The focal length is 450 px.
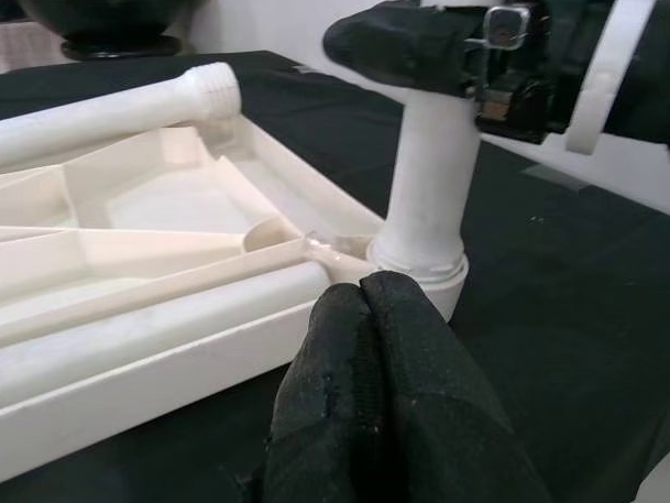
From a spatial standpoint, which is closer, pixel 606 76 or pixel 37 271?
pixel 606 76

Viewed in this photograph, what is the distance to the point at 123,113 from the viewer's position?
1.212 feet

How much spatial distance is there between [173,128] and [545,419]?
0.35 meters

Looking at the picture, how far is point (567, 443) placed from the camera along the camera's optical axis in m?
0.21

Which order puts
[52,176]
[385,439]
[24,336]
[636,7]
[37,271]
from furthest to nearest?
[52,176], [37,271], [24,336], [636,7], [385,439]

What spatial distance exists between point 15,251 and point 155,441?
5.17 inches

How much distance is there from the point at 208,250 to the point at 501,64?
17.2 cm

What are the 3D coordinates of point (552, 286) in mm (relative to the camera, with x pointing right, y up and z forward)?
(150, -25, 310)

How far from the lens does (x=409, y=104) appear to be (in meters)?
0.20

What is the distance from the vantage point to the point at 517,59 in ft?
0.52

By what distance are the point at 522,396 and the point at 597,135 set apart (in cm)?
13.9

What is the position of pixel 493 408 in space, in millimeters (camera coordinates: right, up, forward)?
(22, -21, 61)

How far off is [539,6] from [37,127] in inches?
13.97

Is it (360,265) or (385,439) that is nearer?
(385,439)

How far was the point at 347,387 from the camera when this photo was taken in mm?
62

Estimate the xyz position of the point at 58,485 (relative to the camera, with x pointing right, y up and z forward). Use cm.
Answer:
(-11.3, -9.6, 18.4)

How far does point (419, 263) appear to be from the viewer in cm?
22.6

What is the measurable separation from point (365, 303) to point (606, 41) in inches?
5.14

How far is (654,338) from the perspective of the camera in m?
0.27

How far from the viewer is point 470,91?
17.2cm

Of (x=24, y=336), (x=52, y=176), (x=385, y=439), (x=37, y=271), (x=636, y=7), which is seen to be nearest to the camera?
(x=385, y=439)

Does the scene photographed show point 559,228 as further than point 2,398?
Yes

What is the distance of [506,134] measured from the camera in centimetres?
17.8
